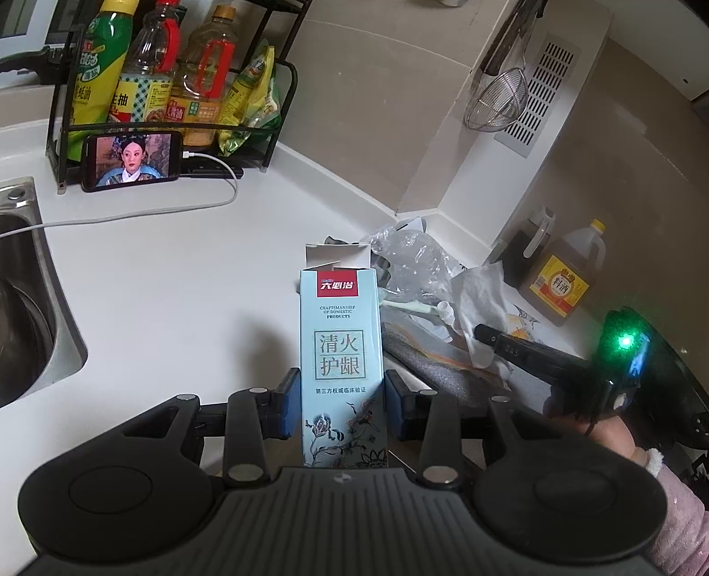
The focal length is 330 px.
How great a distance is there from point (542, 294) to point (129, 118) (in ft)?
2.829

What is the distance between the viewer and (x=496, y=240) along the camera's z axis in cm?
70.0

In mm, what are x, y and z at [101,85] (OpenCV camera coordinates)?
(-325, -268, 273)

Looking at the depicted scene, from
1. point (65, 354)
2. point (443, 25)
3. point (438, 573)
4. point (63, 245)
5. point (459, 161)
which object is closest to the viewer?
point (438, 573)

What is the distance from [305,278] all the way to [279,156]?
0.540m

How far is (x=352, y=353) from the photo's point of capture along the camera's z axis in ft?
0.500

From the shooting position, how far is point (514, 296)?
69.1cm

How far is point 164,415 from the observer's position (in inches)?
3.10

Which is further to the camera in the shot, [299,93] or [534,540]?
[299,93]

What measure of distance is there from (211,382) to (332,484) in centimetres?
20.7

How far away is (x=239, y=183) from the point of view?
535 millimetres

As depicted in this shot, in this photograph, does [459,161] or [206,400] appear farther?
[459,161]

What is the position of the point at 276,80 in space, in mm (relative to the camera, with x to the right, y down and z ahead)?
(-147, -404, 539)

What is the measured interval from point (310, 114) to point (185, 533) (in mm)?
649

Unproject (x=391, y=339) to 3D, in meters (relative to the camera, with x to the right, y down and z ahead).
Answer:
(0.038, 0.052, 0.330)

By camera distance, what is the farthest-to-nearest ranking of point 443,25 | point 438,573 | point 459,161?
1. point 459,161
2. point 443,25
3. point 438,573

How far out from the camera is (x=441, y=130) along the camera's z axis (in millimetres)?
477

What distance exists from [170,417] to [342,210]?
1.757 feet

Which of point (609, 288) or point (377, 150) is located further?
point (609, 288)

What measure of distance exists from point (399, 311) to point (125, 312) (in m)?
0.272

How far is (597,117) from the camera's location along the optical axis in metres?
0.574

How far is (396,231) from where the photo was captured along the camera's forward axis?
0.463 m

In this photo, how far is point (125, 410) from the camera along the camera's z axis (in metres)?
0.176
